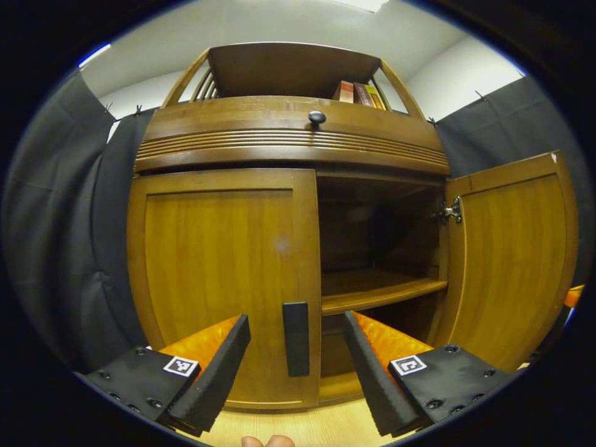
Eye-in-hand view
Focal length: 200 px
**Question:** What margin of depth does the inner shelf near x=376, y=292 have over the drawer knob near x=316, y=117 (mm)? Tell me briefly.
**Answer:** Just about 75 mm.

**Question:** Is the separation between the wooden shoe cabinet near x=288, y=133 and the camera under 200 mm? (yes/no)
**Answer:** no

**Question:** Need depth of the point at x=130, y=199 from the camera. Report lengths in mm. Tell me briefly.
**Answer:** The point at x=130, y=199 sits about 207 mm away.

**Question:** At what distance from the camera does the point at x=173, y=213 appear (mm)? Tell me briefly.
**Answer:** About 216 mm from the camera.

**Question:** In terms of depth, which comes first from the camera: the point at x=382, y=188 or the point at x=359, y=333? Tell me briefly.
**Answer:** The closer one is the point at x=359, y=333.

